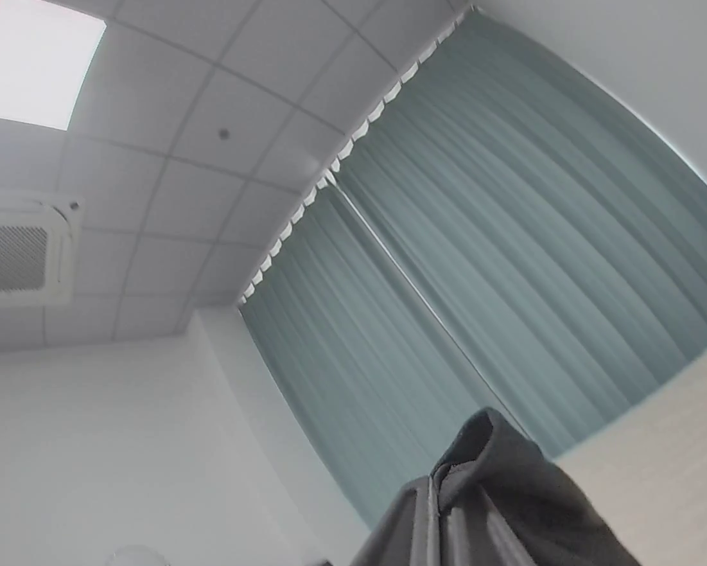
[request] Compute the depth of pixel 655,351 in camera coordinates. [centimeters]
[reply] 124.3cm or so.
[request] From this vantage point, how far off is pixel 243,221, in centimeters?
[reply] Close to 264.7cm.
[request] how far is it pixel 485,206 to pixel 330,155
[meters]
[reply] It's about 1.322m.
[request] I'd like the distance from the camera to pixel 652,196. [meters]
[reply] Pixel 652,196 sits about 1.284m away.
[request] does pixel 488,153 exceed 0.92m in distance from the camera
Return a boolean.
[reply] true
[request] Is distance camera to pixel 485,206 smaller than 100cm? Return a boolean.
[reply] false
